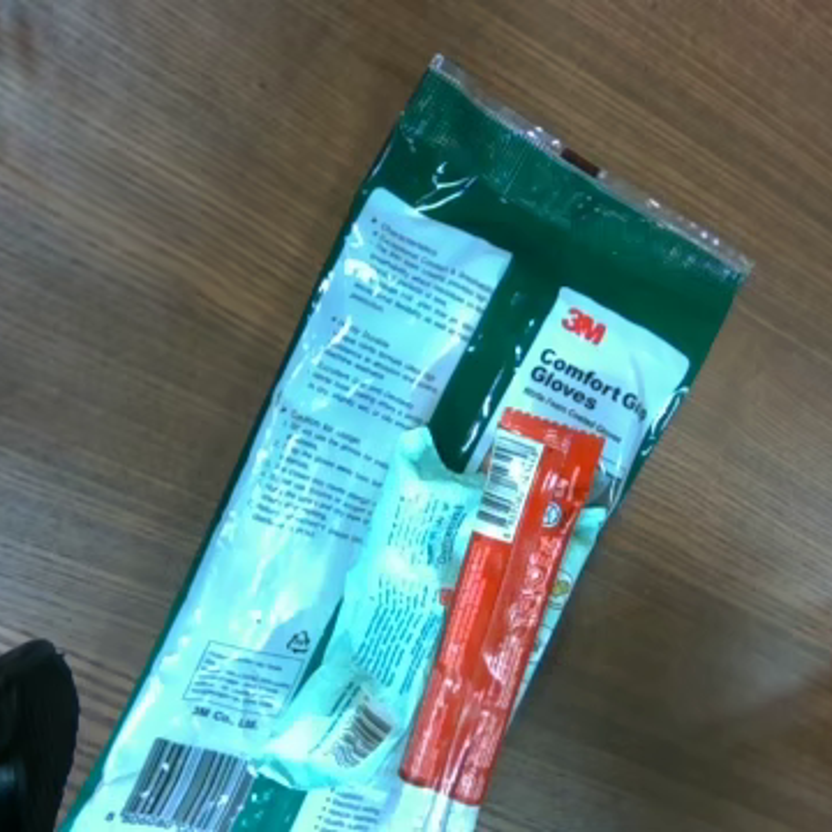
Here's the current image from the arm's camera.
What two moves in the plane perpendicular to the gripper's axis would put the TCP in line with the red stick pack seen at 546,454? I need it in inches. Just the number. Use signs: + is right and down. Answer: +0.6, +1.5
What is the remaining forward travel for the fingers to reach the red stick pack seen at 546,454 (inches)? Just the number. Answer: 5.0
